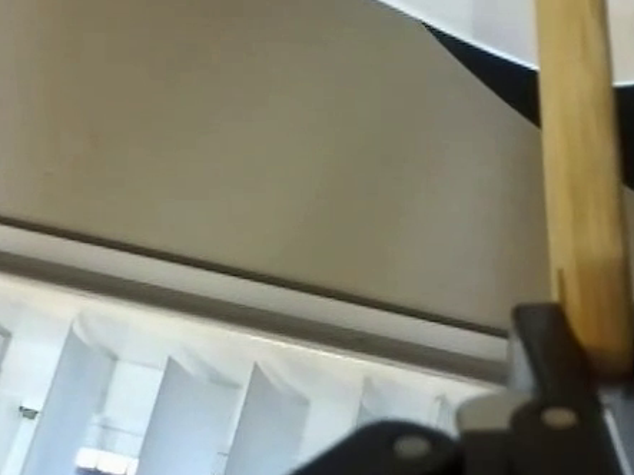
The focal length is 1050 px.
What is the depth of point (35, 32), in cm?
76.7
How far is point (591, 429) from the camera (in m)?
0.13
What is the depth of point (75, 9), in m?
0.77
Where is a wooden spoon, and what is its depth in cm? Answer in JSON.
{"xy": [580, 93], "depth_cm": 16.2}
